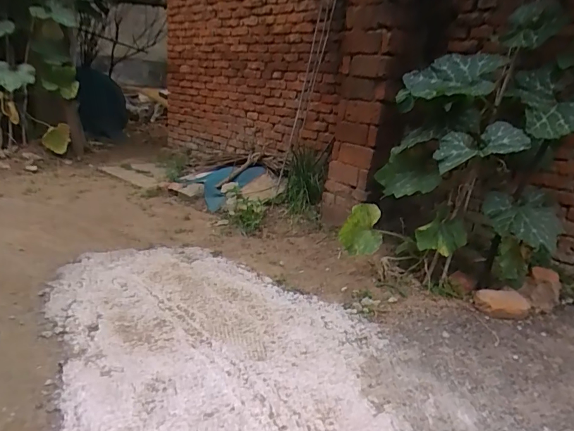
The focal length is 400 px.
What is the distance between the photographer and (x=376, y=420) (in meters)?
1.064

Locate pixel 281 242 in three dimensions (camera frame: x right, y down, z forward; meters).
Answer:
(-0.030, 0.154, 2.250)

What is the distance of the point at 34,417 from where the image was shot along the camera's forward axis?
101.2 cm

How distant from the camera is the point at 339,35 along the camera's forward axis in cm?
253.2

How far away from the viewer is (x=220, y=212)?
2.648m

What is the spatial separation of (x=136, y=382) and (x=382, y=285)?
42.87 inches

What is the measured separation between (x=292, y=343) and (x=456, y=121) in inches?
45.99

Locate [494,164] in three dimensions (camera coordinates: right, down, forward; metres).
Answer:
(1.050, -0.255, 2.029)

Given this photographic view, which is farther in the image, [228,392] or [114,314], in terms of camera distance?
[114,314]

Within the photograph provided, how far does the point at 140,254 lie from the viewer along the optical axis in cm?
192.5

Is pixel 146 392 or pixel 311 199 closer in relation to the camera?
pixel 146 392

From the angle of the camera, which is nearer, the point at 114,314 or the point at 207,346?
the point at 207,346

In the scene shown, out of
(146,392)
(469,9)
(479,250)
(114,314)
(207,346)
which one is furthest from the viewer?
(479,250)

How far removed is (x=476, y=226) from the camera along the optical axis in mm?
2256

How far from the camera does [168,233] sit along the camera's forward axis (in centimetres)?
231.8

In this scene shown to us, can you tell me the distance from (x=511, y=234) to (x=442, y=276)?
340 mm

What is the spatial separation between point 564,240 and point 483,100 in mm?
796

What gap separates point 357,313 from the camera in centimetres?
157.0

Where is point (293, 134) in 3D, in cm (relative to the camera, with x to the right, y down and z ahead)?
(4.7, -57.0, 283.0)

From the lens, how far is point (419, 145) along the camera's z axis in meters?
1.676

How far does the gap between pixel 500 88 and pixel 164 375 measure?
1.855 m

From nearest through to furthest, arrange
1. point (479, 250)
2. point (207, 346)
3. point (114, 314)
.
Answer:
point (207, 346)
point (114, 314)
point (479, 250)

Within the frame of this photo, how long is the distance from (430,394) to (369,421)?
0.782ft
